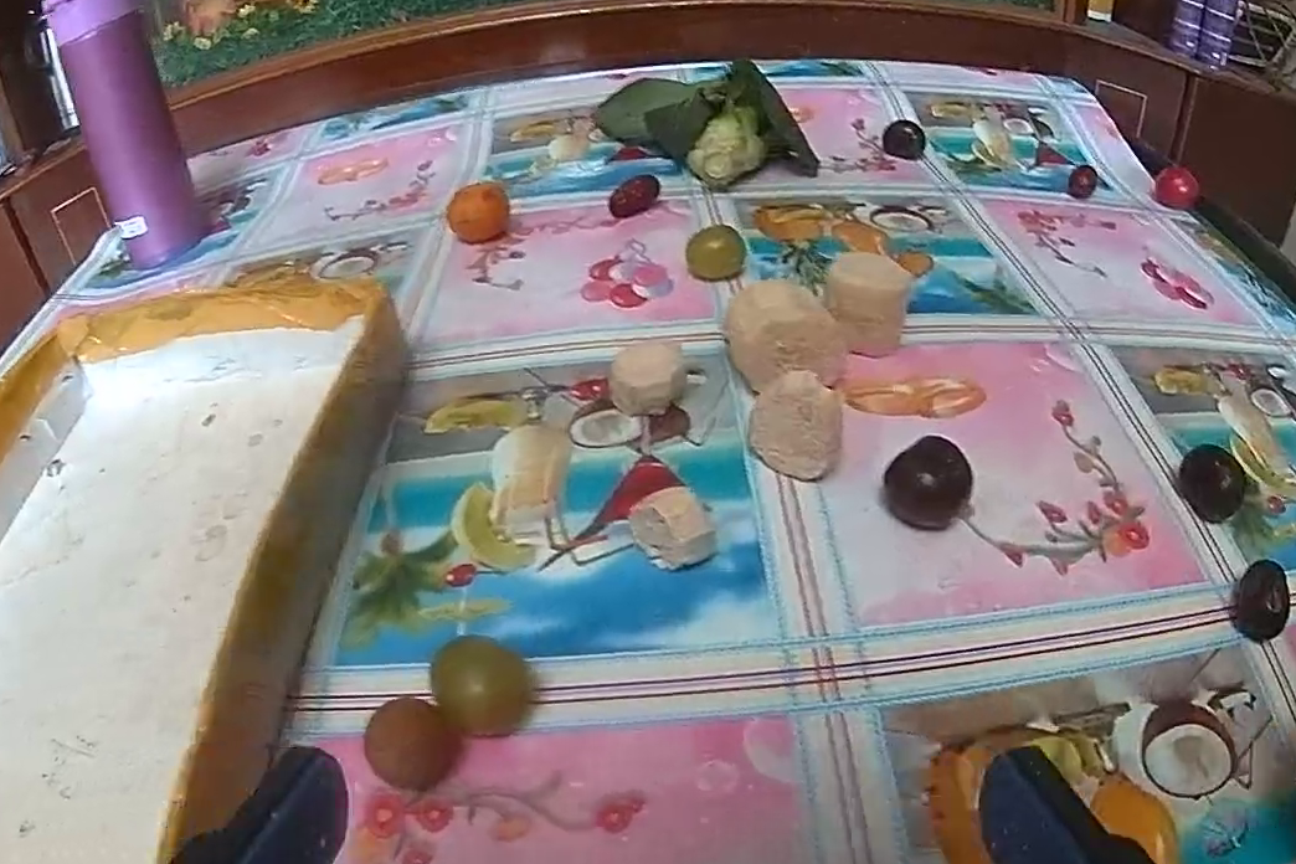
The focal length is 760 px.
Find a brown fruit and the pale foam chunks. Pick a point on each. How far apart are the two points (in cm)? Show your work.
Brown fruit: pixel (414, 741), depth ~ 16.3 cm
Pale foam chunks: pixel (786, 335), depth ~ 24.2 cm
Difference across the image ~ 14.8 cm
Depth difference = 24.2 - 16.3 = 7.9 cm
Straight-line distance = sqrt(difference across the image**2 + depth difference**2) = sqrt(14.8**2 + 7.9**2) = 16.8 cm
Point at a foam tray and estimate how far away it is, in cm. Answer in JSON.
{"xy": [91, 571], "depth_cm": 22.2}
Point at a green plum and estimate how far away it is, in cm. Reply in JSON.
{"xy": [484, 683], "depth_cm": 17.1}
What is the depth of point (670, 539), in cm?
20.4
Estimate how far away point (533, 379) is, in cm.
27.4
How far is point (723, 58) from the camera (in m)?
1.074
